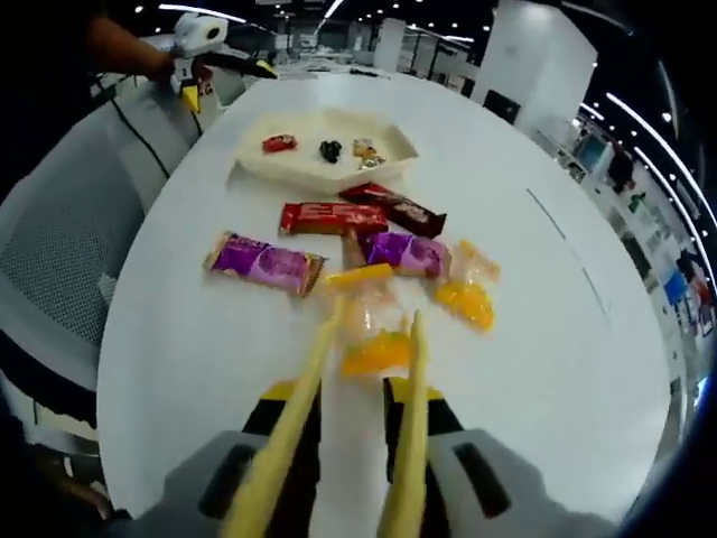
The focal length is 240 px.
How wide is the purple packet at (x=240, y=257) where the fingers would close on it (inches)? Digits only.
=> 1.0
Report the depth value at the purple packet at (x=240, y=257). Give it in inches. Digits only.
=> 5.8
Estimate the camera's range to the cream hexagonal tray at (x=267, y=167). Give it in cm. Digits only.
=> 19.7
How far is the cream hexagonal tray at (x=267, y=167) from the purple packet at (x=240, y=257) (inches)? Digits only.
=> 4.1
